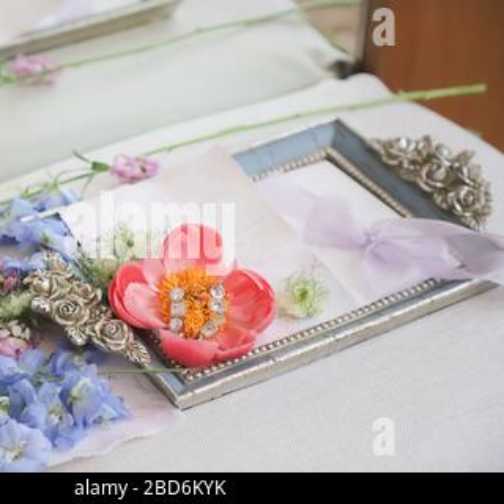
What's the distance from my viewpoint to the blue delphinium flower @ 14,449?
Roughly 100.9 centimeters

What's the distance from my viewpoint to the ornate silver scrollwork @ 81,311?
Roughly 106.3 centimeters

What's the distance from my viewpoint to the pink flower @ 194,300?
Roughly 107.2 centimeters

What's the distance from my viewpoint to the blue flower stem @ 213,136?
Roughly 124.0 centimeters

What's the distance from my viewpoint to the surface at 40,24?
Roughly 132.8 centimeters

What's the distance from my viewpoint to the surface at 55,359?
Roughly 105.1 centimeters

